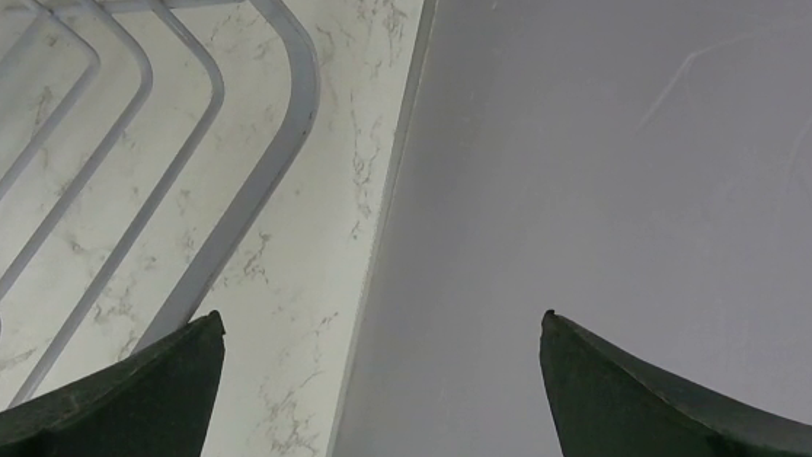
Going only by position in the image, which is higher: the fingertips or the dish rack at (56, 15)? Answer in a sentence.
The dish rack at (56, 15) is higher in the image.
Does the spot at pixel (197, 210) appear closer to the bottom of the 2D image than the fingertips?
No.
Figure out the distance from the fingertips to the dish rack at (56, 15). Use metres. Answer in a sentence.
Measured at the fingertips, my distance to the dish rack at (56, 15) is 0.16 m.
